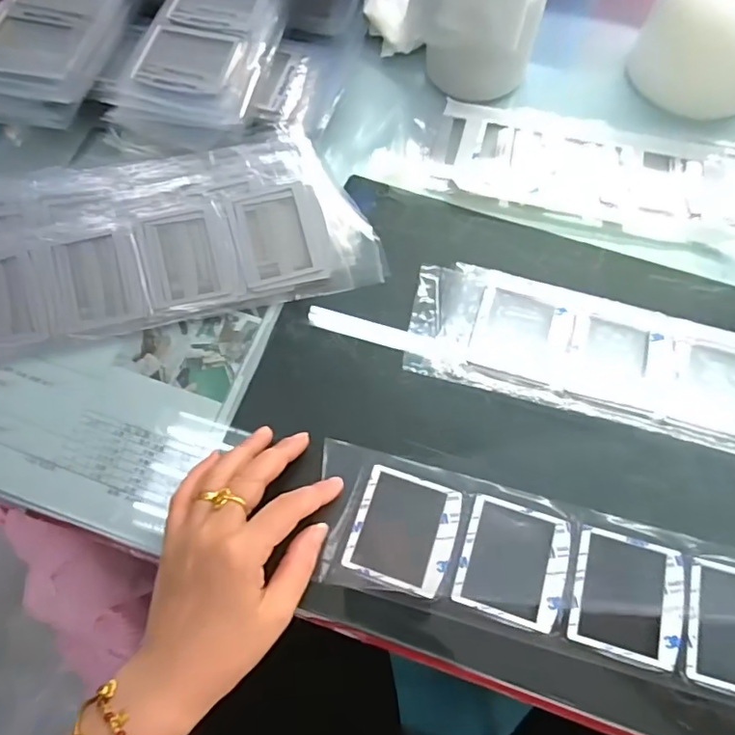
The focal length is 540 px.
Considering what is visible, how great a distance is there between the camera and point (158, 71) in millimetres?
406

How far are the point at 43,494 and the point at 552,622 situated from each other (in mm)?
327

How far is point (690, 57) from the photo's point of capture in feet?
1.470

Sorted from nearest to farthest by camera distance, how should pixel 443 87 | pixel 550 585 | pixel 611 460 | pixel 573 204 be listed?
1. pixel 550 585
2. pixel 611 460
3. pixel 573 204
4. pixel 443 87

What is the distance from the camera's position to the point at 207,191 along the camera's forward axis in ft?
1.309

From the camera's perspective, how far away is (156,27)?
42.7cm

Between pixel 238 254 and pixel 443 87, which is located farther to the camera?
pixel 443 87

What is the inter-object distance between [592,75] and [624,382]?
1.007ft

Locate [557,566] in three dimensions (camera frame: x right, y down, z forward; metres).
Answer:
(0.112, 0.119, 0.327)

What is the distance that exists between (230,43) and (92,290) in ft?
0.703

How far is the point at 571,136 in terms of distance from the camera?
0.454m

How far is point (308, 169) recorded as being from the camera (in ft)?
1.357

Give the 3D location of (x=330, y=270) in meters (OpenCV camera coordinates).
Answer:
(-0.028, -0.071, 0.403)

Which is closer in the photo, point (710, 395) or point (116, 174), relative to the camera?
point (710, 395)

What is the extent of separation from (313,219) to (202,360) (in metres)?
0.132

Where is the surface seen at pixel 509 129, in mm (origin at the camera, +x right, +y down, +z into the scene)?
(116, -195, 460)

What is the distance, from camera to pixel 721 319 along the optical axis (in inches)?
15.95

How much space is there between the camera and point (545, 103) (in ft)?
1.677

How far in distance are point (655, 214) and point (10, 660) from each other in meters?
0.986

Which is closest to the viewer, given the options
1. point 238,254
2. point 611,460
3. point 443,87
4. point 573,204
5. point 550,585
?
point 550,585

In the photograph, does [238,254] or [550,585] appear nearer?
[550,585]

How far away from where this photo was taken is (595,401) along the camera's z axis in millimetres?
364
